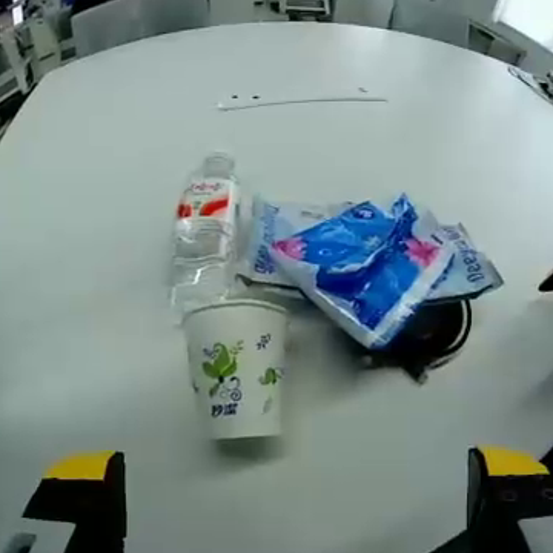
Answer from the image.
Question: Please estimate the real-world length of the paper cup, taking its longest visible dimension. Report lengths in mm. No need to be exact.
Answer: My estimate is 81 millimeters.

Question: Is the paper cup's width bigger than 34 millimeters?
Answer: Yes

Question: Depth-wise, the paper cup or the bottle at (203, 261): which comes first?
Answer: Should be the paper cup.

